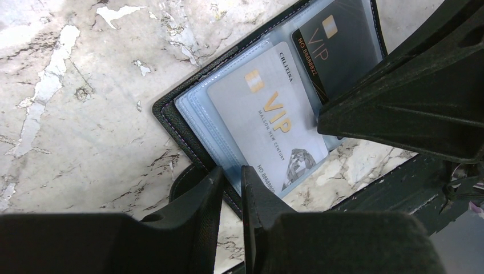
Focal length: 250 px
Please tell me the depth of the black VIP credit card located at (339, 40) as seen from the camera.
Close to 6.2 in.

What would you say the width of the silver VIP credit card located at (268, 114) is?
I'd say 2.1 in.

Range to the silver VIP credit card located at (268, 114)?
It's roughly 5.8 in from the lens.

